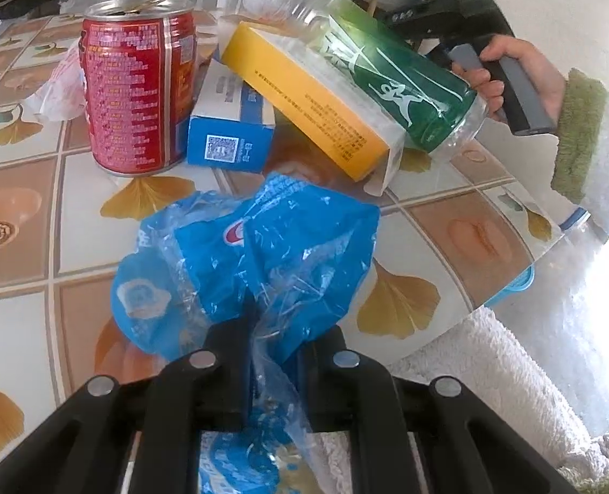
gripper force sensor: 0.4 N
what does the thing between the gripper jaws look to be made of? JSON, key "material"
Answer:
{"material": "thin plastic film"}
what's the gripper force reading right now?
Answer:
The gripper force sensor reads 0.4 N.
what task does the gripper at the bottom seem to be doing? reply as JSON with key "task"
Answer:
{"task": "picking up a crumpled plastic wrapper from the table"}
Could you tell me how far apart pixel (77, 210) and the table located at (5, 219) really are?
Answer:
4.7 cm
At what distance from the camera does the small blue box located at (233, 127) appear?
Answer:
16.6 cm
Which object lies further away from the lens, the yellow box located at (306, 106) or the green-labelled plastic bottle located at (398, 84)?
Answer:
The green-labelled plastic bottle
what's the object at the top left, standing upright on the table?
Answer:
a red drink can
